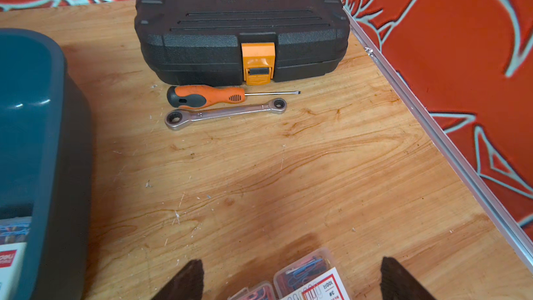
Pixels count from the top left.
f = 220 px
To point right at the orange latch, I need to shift 40 millimetres left and 65 millimetres up.
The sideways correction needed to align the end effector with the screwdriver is 110 millimetres left.
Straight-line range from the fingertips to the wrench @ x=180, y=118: 210 millimetres.
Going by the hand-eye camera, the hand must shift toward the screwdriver up.
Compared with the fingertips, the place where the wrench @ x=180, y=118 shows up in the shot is higher.
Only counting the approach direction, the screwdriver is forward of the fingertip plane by 178 millimetres.
